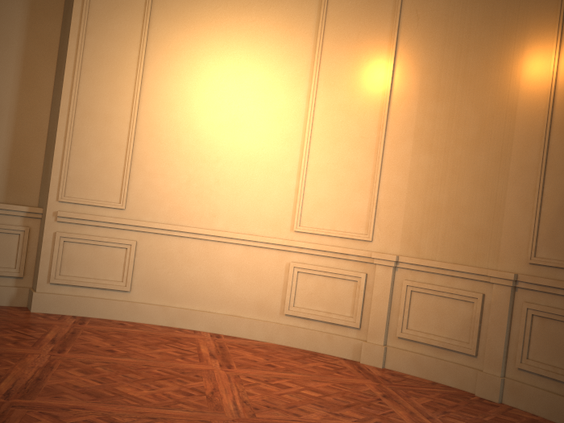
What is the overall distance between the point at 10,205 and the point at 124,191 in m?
0.99

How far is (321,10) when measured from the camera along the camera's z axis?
6111 mm

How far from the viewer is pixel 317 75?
19.9 ft

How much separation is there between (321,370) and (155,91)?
2843 millimetres

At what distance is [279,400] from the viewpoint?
13.8 ft

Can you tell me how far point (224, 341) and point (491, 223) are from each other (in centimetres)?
233

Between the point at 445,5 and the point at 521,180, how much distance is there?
156cm

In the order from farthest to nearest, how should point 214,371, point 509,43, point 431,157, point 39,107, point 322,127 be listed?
point 39,107 > point 322,127 > point 431,157 > point 509,43 > point 214,371

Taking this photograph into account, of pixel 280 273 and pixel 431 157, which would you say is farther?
pixel 280 273

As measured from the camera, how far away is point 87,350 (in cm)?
490

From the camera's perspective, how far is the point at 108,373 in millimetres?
4327

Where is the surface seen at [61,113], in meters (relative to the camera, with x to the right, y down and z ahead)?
(-1.90, -0.85, 6.17)

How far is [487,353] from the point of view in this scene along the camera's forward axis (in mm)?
4977

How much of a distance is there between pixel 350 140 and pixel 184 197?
60.9 inches

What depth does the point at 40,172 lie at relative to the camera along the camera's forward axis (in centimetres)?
663

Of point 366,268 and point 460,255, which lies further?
point 366,268

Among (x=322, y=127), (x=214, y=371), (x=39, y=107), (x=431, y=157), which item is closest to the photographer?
(x=214, y=371)

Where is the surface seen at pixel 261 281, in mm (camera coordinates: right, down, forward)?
(-177, 604, 6159)

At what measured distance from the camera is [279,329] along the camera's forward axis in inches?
238

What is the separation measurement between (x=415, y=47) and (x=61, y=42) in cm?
320

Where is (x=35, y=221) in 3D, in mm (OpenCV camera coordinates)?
(-2192, 93, 6371)

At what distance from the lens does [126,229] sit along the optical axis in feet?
20.6

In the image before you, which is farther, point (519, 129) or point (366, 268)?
point (366, 268)
